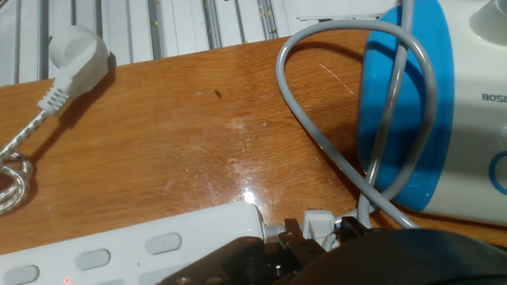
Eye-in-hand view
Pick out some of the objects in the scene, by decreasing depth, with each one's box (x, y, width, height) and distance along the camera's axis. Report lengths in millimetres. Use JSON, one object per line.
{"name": "white power plug", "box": [0, 26, 109, 189], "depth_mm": 251}
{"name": "gray cable", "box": [0, 110, 49, 105], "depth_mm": 248}
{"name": "gray cable", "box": [357, 0, 57, 228], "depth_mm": 220}
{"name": "gray cable", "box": [276, 20, 161, 208], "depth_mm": 211}
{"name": "white power strip", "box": [0, 201, 264, 84], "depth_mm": 208}

